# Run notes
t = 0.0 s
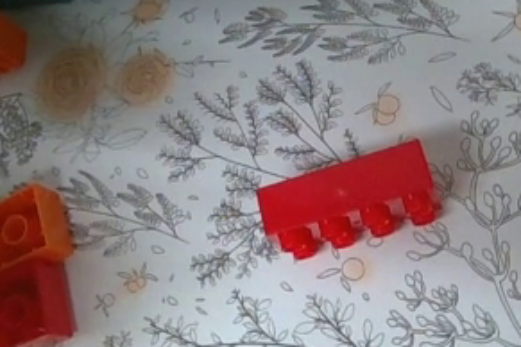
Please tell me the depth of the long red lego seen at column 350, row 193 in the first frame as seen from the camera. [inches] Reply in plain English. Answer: I'd say 9.9 inches.
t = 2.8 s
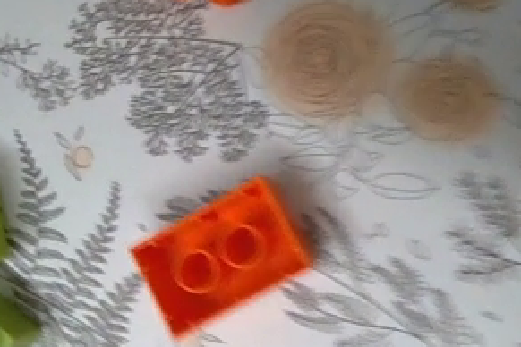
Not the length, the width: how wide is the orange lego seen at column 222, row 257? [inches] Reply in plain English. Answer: 1.2 inches
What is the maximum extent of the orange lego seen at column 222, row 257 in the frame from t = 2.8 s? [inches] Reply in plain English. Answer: It measures roughly 1.9 inches.
